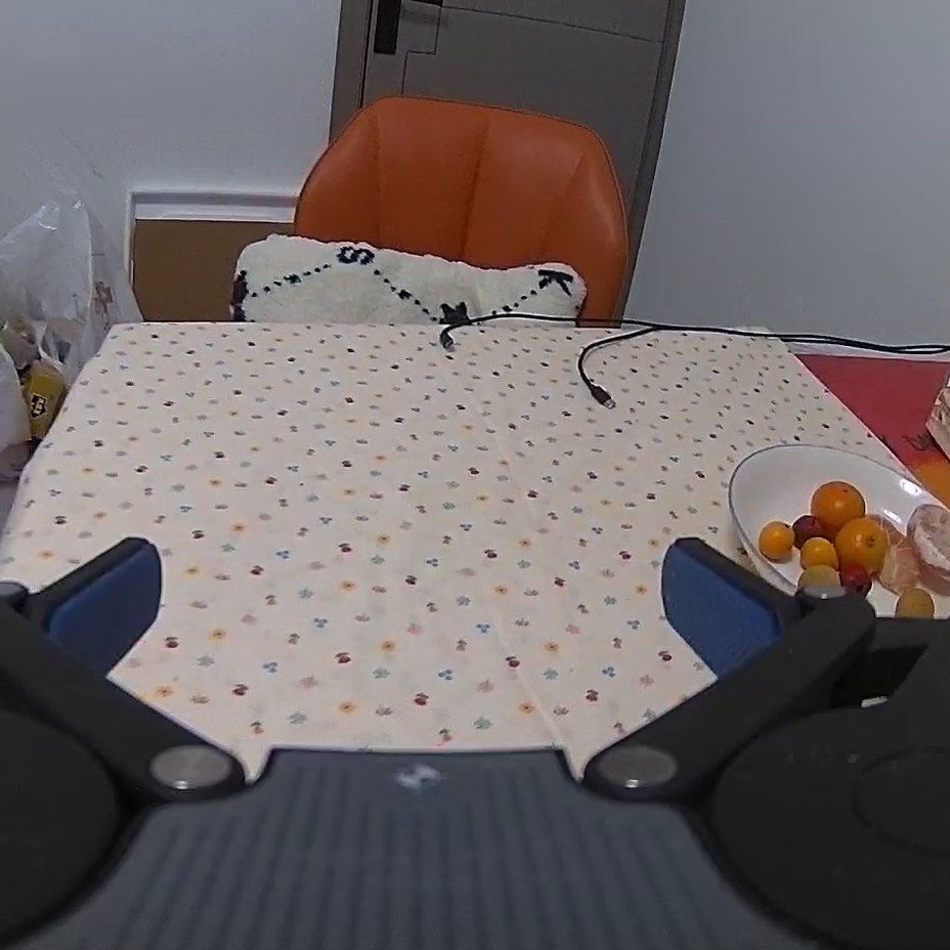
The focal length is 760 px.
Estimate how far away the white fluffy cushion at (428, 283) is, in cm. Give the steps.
Actual size ~ 47.2 cm
Edge pixels: (236, 277), (585, 288)
Size in the image = sqrt((585 - 236)**2 + (288 - 277)**2) = 349 px
Distance = focal length * actual size / size in the image = 760 * 47.2 / 349 = 102.8 cm
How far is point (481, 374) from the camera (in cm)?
66.1
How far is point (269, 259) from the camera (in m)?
1.022
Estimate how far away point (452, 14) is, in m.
1.714
